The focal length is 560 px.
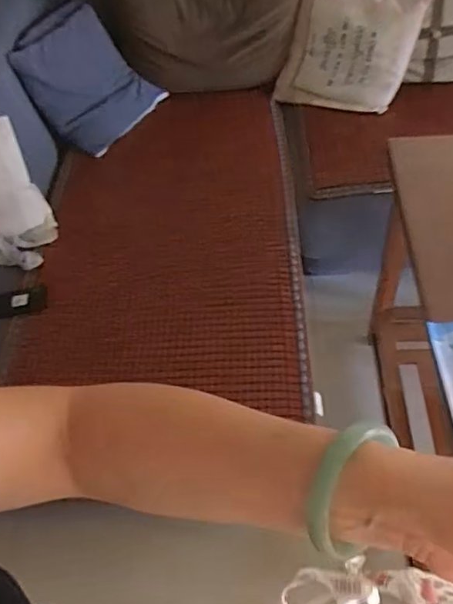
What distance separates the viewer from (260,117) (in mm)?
1749

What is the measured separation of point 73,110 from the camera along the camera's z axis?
1.662 m

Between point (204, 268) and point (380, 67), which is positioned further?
point (380, 67)

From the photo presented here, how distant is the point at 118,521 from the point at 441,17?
5.436 feet

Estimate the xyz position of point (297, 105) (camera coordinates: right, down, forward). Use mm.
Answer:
(232, -639, 1804)

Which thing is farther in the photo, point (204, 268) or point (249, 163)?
point (249, 163)

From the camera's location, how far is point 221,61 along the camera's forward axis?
1.795m

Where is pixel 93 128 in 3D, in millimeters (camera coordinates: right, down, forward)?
(-396, -521, 1674)

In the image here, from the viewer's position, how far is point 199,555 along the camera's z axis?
1357 millimetres

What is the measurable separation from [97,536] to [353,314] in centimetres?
95.0

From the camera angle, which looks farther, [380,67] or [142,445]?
[380,67]

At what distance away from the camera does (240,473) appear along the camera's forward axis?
11.27 inches

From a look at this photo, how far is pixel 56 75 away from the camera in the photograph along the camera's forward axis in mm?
1653

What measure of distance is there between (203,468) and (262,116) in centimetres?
160.7

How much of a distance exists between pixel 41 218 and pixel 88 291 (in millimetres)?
252

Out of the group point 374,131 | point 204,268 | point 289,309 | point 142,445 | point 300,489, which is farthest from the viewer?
point 374,131

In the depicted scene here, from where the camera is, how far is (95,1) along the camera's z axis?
1.729m

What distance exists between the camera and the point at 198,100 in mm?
1826

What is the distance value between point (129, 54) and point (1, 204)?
0.788 meters

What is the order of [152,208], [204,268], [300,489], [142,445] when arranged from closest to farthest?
[300,489] → [142,445] → [204,268] → [152,208]

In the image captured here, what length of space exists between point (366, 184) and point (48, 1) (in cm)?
111.6

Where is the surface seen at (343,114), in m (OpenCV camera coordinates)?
(0.377, -0.602, 1.774)

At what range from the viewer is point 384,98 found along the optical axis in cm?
171.0
